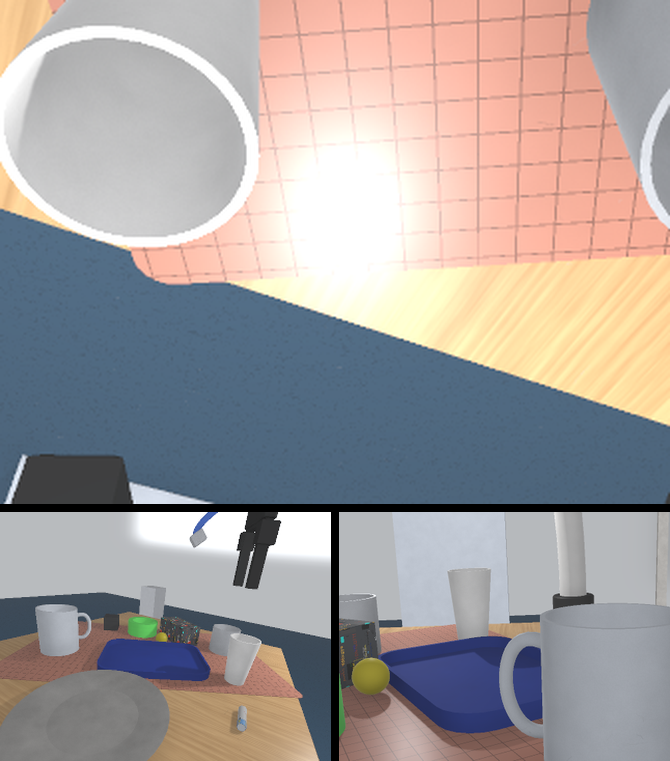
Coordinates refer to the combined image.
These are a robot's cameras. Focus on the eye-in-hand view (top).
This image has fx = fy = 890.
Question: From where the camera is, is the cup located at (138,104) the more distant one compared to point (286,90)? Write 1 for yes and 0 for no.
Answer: 0

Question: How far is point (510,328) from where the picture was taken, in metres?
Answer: ~0.418 m

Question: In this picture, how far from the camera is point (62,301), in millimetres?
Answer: ~1422 mm

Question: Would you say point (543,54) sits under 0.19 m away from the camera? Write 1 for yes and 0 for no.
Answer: 0

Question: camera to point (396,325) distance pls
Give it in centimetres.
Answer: ~41.9 cm

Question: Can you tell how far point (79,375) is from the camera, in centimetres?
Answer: ~153.7 cm

